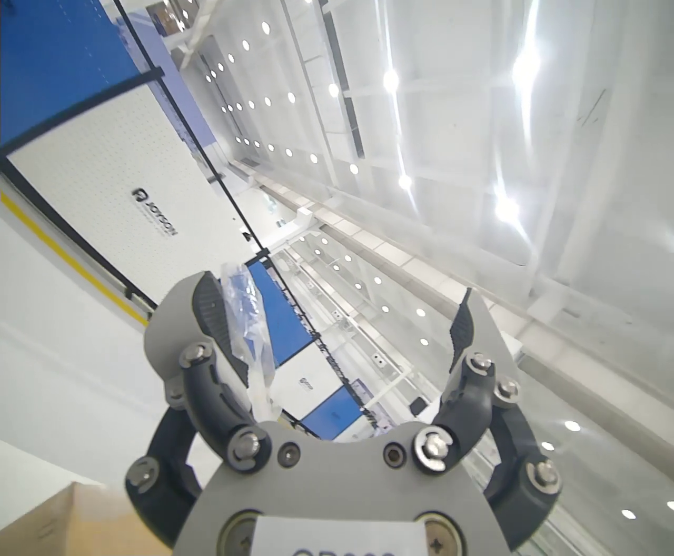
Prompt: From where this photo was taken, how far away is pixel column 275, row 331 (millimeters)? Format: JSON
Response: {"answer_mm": 2889}

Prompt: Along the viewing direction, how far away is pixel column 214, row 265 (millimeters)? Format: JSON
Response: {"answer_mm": 2202}

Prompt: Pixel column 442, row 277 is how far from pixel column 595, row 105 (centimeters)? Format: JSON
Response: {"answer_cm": 613.1}

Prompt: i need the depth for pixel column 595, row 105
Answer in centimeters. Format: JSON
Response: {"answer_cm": 440.9}

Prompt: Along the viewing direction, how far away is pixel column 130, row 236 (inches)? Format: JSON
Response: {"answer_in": 70.4}

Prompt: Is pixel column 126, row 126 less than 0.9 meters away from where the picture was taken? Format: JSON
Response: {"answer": false}

